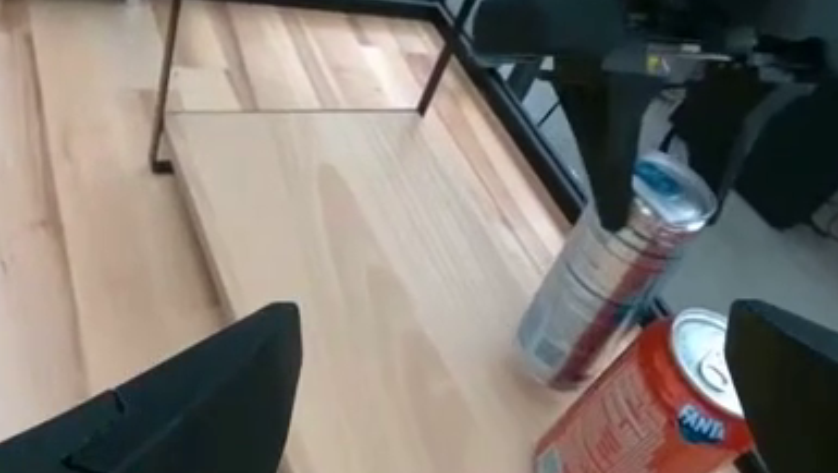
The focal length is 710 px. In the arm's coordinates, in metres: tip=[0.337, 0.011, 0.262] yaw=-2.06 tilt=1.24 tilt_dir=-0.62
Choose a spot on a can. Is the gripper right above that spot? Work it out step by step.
Can: at (651, 430)
Spot straight below the gripper: below the picture
Offset right in the picture ~ 0.131 m
Offset up in the picture ~ 0.094 m
Picture right, in the arm's axes = (cos(yaw), sin(yaw)) = (cos(-2.06), sin(-2.06)) = (-0.470, -0.883)
Picture up, in the arm's axes = (-sin(yaw), cos(yaw)) = (0.883, -0.470)
Move = offset right * picture right + offset up * picture up = 0.131 * (-0.470, -0.883) + 0.094 * (0.883, -0.470) = (0.021, -0.160) m
Target = tip + move = (0.337, 0.011) + (0.021, -0.160) = (0.358, -0.149) m
Distance to move = sqrt(0.021**2 + (-0.160)**2) = 0.161 m
Lined up (within 0.02 m)? 0.161 >= 0.02, so no
